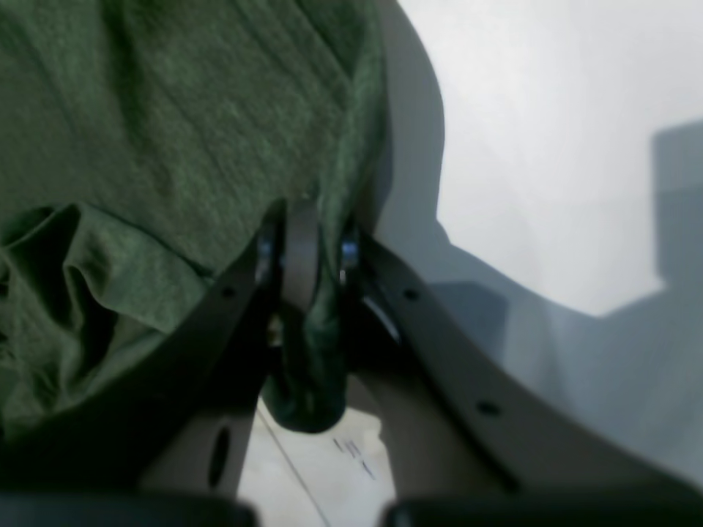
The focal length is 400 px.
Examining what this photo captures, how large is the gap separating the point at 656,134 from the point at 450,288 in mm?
55

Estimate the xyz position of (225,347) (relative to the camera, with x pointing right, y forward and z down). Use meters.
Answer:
(-0.022, 0.069, 0.015)

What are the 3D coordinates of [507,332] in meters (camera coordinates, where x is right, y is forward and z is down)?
(0.041, 0.110, 0.018)

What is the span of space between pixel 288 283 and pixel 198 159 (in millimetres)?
69

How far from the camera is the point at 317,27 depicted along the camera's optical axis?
0.333 ft

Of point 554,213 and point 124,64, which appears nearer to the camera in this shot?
point 554,213

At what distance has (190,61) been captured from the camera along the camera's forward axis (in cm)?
12.3

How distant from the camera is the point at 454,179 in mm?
103

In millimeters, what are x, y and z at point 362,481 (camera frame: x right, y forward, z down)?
(4, 161, 88)

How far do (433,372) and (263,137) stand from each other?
0.285 feet

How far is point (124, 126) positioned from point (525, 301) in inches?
5.77

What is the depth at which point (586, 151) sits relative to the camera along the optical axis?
0.087 meters

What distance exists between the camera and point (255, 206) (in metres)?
0.128

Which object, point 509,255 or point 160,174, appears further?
point 160,174

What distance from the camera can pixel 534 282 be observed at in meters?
0.102

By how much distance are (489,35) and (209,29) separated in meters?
0.080

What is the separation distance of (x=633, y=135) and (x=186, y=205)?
0.426 ft

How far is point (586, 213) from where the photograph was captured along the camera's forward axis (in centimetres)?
9.1

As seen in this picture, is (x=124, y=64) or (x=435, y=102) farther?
(x=124, y=64)

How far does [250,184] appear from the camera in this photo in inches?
4.98

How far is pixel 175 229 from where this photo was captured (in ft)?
0.489
